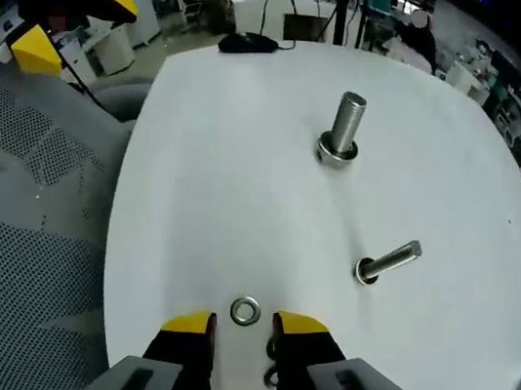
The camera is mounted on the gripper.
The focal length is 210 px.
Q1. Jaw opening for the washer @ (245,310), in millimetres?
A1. 19 millimetres

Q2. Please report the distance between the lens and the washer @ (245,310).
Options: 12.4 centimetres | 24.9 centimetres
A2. 12.4 centimetres

